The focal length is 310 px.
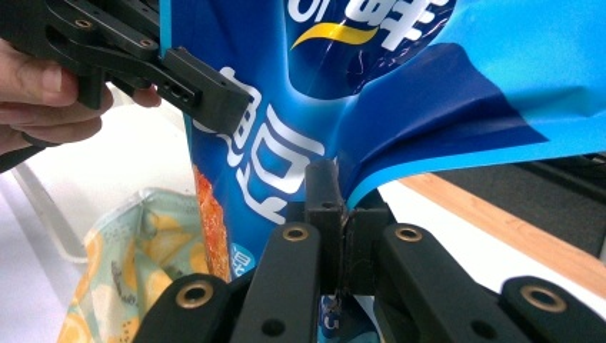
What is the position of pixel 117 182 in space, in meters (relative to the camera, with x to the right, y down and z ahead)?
(-0.228, 0.012, 0.382)

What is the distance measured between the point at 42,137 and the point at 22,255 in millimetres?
203

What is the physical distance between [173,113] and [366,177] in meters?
0.451

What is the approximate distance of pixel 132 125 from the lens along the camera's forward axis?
1.566 feet

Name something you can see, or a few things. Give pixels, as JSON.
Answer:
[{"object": "blue film", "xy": [318, 123]}]

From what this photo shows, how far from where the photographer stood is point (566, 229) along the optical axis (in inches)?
48.95

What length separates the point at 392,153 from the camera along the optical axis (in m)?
0.082

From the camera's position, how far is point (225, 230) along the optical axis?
0.158 meters

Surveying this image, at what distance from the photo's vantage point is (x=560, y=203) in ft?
4.490

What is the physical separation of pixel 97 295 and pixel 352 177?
6.91 inches

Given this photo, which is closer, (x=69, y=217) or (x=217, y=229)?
(x=217, y=229)

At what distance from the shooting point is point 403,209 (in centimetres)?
39.1

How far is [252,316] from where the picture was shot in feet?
0.158

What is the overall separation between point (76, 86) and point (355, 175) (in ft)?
0.467

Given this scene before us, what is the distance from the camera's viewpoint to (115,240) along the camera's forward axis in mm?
196

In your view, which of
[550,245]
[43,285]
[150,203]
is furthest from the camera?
[550,245]

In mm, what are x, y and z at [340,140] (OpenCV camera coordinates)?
(13, -10, 103)

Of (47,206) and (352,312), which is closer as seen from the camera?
(352,312)
